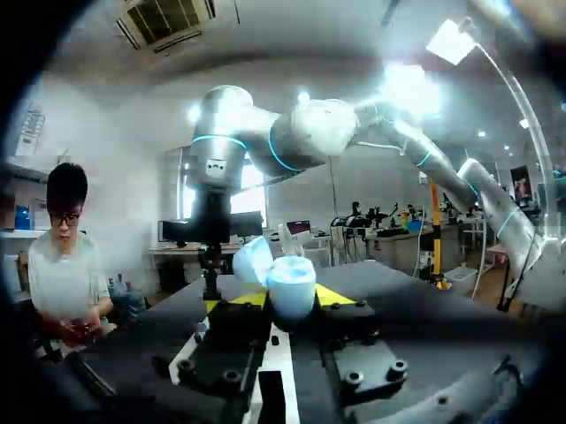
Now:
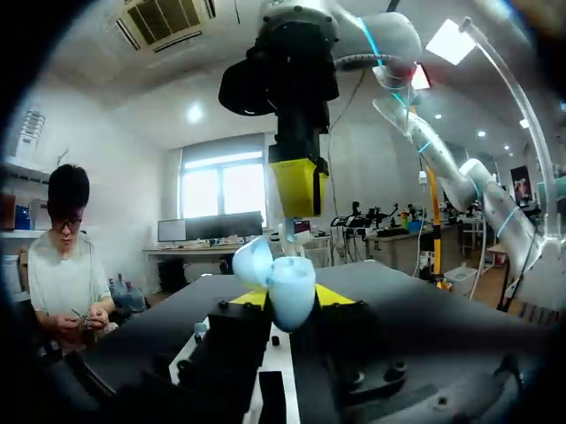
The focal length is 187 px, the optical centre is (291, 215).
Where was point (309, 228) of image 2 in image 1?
[308, 228]
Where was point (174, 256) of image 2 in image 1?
[174, 256]
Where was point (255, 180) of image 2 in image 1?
[254, 181]
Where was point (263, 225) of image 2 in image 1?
[263, 225]
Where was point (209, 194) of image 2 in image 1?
hidden
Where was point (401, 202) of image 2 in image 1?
[400, 202]
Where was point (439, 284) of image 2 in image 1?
[439, 284]
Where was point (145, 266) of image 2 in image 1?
[145, 266]
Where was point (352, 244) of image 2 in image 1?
[352, 244]
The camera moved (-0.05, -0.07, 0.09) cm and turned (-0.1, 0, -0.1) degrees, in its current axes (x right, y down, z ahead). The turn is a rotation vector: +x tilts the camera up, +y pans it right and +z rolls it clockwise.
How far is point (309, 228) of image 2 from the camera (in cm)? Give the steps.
In image 1: (308, 228)
Lens distortion: small
With the camera's turn undone = (308, 228) rotated by (0.1, 0, 0.1) degrees = (308, 228)
Disparity in x = 308 − 309 = -1 px, too small to triangulate
Estimated depth ≈ 244.7 cm
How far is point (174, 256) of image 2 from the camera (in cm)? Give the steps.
In image 1: (174, 256)
Lens distortion: too large to triangulate
Estimated depth ≈ 246.2 cm
